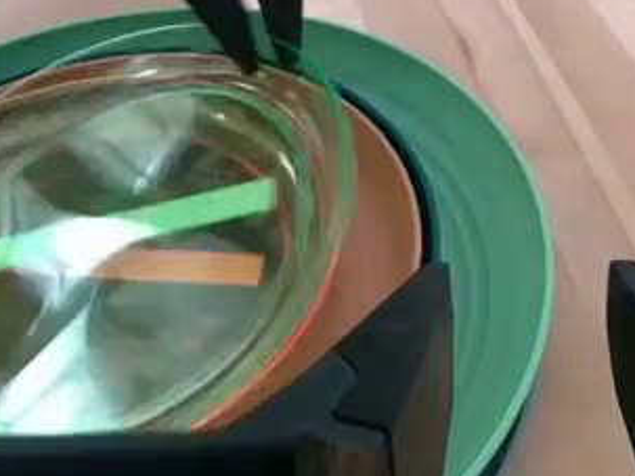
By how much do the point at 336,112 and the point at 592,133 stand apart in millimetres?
136

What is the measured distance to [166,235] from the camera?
0.810 ft

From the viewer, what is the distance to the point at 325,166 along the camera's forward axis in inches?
9.68

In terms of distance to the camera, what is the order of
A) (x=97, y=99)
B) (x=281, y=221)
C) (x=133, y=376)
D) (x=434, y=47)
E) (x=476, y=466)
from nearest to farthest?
(x=476, y=466) < (x=133, y=376) < (x=281, y=221) < (x=97, y=99) < (x=434, y=47)

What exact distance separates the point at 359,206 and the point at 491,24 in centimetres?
19.2

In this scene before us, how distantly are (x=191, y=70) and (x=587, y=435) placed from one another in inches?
7.80

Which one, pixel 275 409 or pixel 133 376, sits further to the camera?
pixel 133 376

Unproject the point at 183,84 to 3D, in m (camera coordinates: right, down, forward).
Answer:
(-0.050, -0.059, 0.272)

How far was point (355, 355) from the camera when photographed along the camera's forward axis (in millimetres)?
75

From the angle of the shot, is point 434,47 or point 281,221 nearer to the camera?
point 281,221

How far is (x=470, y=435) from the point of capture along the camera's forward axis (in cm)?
19.2

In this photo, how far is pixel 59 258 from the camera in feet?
0.80

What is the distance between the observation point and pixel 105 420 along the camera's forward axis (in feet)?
0.68

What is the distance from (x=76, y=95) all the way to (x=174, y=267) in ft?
0.28

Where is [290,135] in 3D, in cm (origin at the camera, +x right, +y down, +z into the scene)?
(-0.9, -3.8, 25.6)

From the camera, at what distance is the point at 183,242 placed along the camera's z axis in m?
0.24

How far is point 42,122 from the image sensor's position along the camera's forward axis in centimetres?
27.0

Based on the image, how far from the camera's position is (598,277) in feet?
0.84

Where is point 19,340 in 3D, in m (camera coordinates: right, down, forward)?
(-0.087, 0.030, 0.228)

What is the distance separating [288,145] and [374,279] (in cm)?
6.4

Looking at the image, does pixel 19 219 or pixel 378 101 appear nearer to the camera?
pixel 19 219

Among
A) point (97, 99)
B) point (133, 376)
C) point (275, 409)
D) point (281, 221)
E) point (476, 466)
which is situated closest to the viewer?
point (275, 409)
